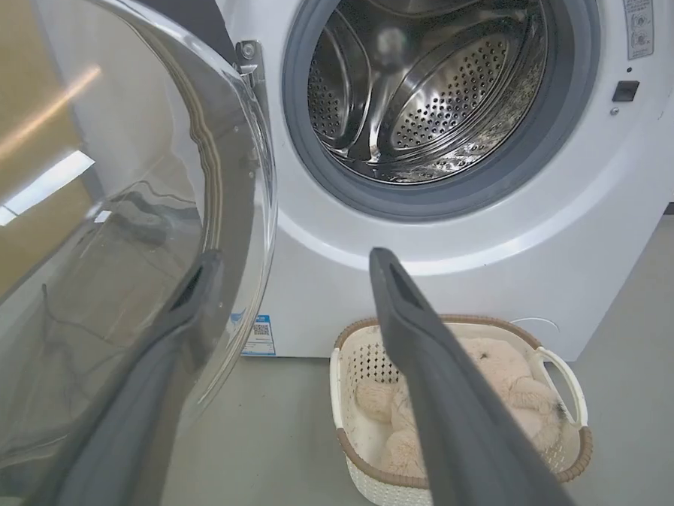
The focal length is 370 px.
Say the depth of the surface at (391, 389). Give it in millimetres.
604mm.
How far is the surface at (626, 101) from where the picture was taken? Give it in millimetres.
419mm.
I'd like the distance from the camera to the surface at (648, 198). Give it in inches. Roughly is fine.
19in.
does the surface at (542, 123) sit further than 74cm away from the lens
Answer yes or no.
No.
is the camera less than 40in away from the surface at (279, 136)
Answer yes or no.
Yes.
